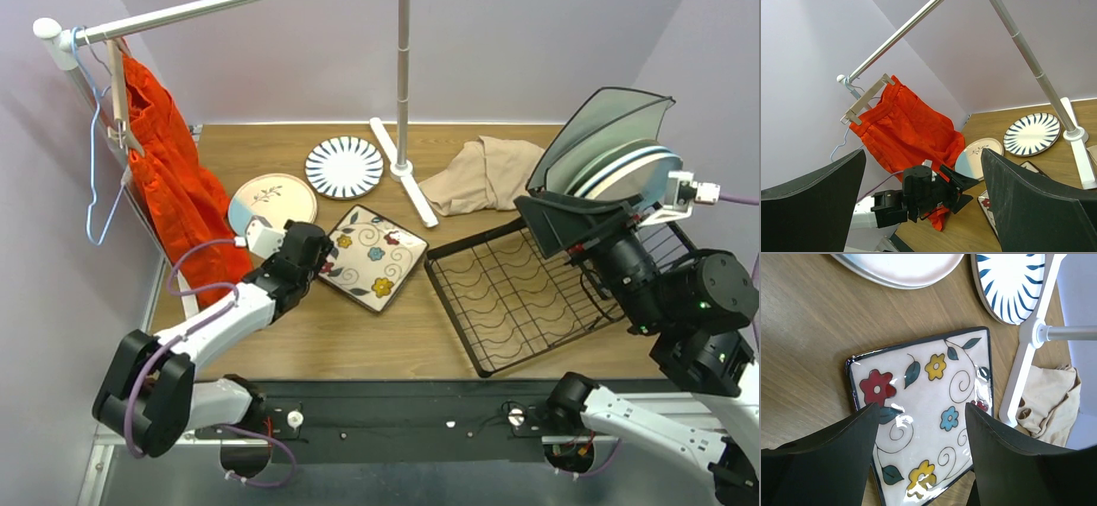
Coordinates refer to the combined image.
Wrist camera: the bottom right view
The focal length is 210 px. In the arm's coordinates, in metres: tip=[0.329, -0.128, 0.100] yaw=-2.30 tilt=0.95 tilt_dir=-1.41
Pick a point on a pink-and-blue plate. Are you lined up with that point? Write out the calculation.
Pink-and-blue plate: at (902, 267)
Spot straight below the gripper: (875, 391)
Error right in the image ~ 0.029 m
Error up in the image ~ 0.117 m
Image right, in the arm's axes = (cos(yaw), sin(yaw)) = (cos(-2.30), sin(-2.30)) = (-0.666, -0.746)
Image up, in the arm's axes = (-sin(yaw), cos(yaw)) = (0.746, -0.666)
Move = error right * image right + error up * image up = 0.029 * (-0.666, -0.746) + 0.117 * (0.746, -0.666) = (0.068, -0.100) m
Goal = tip + move = (0.329, -0.128) + (0.068, -0.100) = (0.397, -0.228) m
Length of the move = sqrt(0.068**2 + (-0.100)**2) = 0.121 m
Lined up (within 0.02 m)? 0.121 >= 0.02, so no
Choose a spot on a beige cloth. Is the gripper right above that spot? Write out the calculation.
Beige cloth: at (1047, 401)
Spot straight below the gripper: (875, 391)
Error right in the image ~ 0.417 m
Error up in the image ~ -0.087 m
Image right, in the arm's axes = (cos(yaw), sin(yaw)) = (cos(-2.30), sin(-2.30)) = (-0.666, -0.746)
Image up, in the arm's axes = (-sin(yaw), cos(yaw)) = (0.746, -0.666)
Move = error right * image right + error up * image up = 0.417 * (-0.666, -0.746) + (-0.087) * (0.746, -0.666) = (-0.343, -0.253) m
Goal = tip + move = (0.329, -0.128) + (-0.343, -0.253) = (-0.014, -0.381) m
Length of the move = sqrt((-0.343)**2 + (-0.253)**2) = 0.426 m
Lined up (within 0.02 m)? 0.426 >= 0.02, so no
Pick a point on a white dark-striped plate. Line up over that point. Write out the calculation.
White dark-striped plate: at (1007, 285)
Spot straight below the gripper: (875, 391)
Error right in the image ~ 0.236 m
Error up in the image ~ 0.137 m
Image right, in the arm's axes = (cos(yaw), sin(yaw)) = (cos(-2.30), sin(-2.30)) = (-0.666, -0.746)
Image up, in the arm's axes = (-sin(yaw), cos(yaw)) = (0.746, -0.666)
Move = error right * image right + error up * image up = 0.236 * (-0.666, -0.746) + 0.137 * (0.746, -0.666) = (-0.055, -0.267) m
Goal = tip + move = (0.329, -0.128) + (-0.055, -0.267) = (0.274, -0.395) m
Length of the move = sqrt((-0.055)**2 + (-0.267)**2) = 0.273 m
Lined up already (within 0.02 m)? 0.273 >= 0.02, so no
